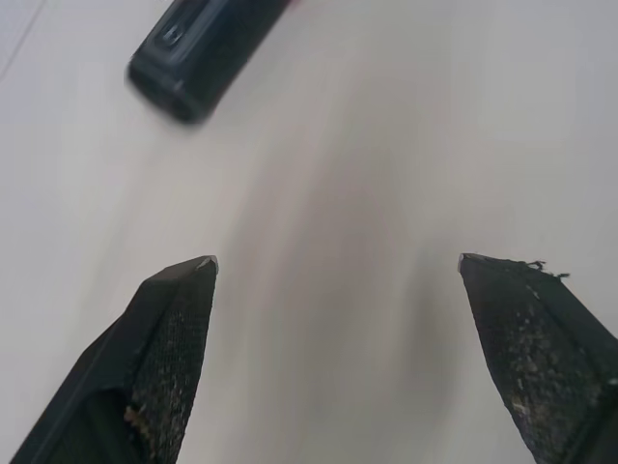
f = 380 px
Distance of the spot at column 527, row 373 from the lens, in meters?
0.071 meters
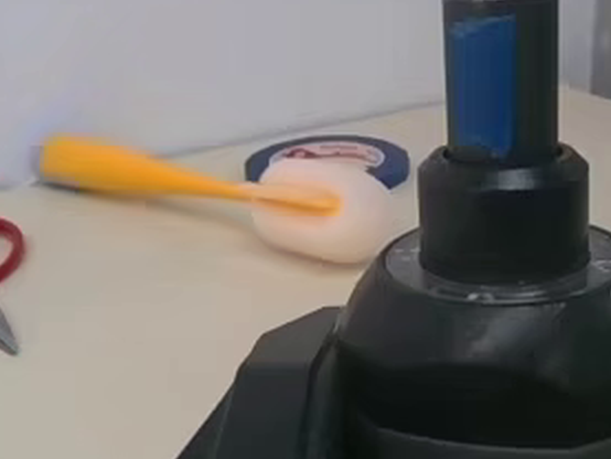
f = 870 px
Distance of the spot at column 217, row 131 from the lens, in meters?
0.679 meters
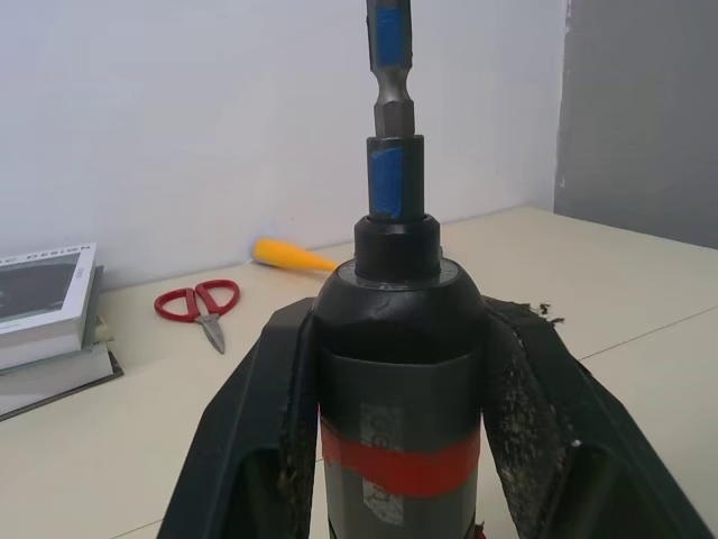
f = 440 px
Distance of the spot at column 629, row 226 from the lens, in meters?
0.683 meters
